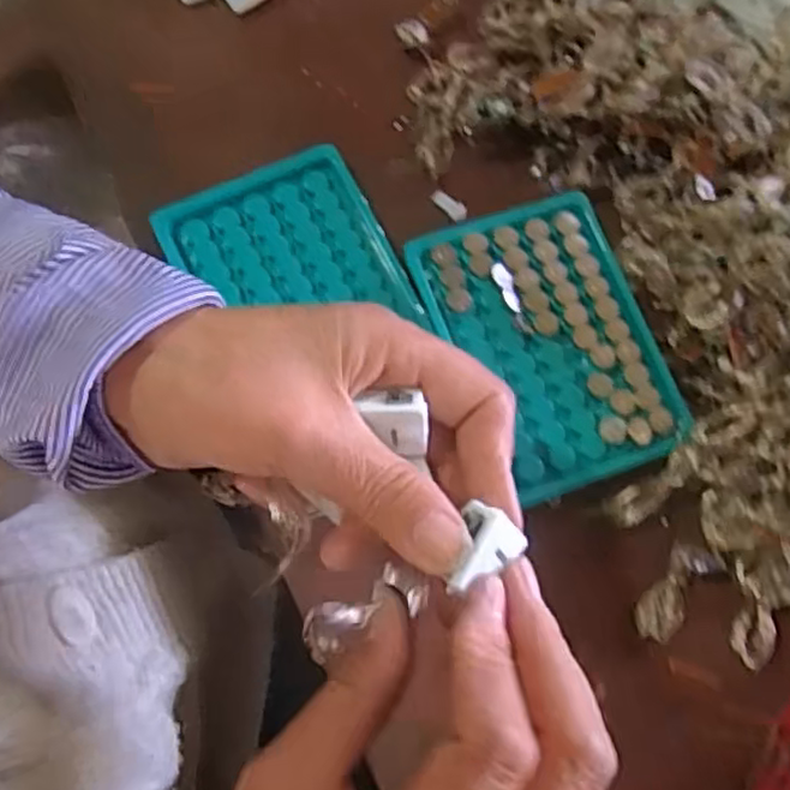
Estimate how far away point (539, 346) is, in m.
0.353
